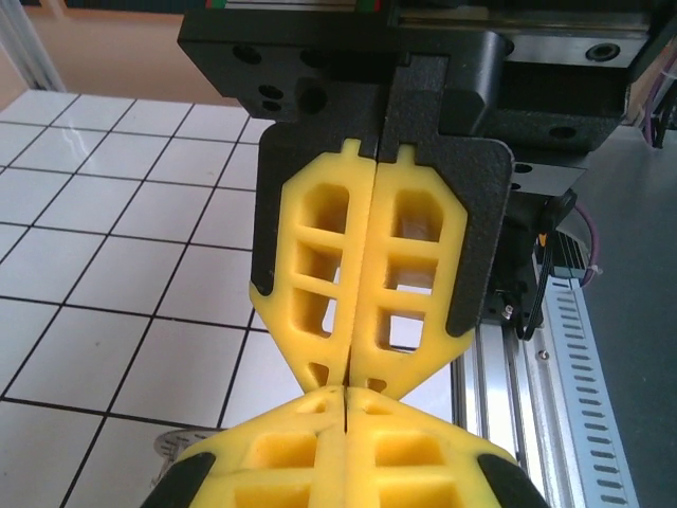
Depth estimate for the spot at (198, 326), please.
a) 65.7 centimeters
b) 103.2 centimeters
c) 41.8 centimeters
c) 41.8 centimeters
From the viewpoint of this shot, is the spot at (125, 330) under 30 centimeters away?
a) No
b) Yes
a) No
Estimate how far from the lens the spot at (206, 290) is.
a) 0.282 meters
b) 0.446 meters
b) 0.446 meters
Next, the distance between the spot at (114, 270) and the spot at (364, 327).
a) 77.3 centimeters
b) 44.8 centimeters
b) 44.8 centimeters
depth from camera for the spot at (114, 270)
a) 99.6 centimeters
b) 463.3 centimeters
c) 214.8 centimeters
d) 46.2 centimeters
d) 46.2 centimeters
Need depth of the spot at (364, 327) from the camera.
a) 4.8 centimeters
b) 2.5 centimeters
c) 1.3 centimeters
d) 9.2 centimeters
d) 9.2 centimeters
